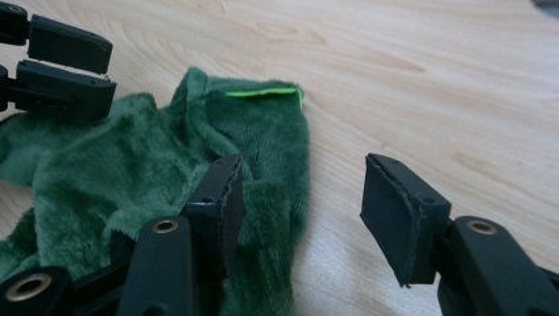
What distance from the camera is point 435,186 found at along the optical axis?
142 mm

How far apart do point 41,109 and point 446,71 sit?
0.23 meters

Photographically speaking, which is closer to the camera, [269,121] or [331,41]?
[269,121]

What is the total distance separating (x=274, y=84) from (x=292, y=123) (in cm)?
3.1

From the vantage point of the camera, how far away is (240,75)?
0.20 meters

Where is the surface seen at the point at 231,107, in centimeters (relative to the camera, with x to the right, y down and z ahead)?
(-2.5, -2.7, 15.1)

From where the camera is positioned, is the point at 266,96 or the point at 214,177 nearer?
the point at 214,177

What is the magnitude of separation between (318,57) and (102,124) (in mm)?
143

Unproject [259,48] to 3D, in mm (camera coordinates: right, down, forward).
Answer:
(-15, -83, 215)

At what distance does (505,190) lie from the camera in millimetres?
135

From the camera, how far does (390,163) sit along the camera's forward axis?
0.302 feet

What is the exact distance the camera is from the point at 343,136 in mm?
165

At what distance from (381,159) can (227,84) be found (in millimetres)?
105

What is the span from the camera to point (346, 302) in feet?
0.40

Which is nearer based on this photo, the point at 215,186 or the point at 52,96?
the point at 215,186

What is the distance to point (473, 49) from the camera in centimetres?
18.3

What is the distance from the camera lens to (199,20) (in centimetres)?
24.6
